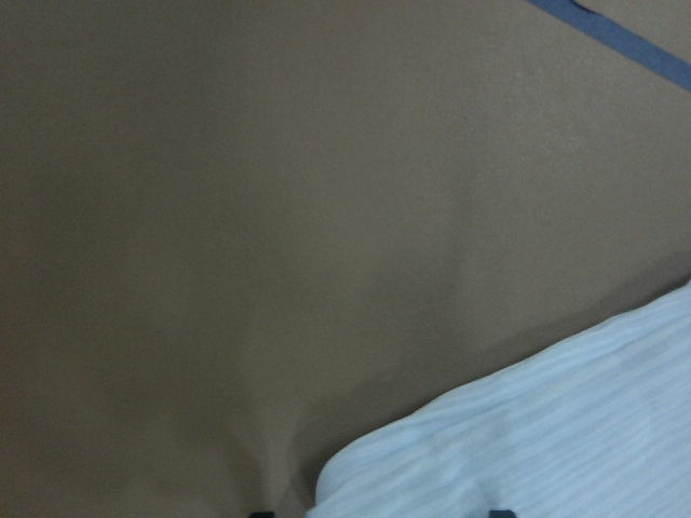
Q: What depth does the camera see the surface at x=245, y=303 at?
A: 0.157 m
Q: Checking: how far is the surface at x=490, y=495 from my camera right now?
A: 0.162 m
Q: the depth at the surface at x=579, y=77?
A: 0.176 m
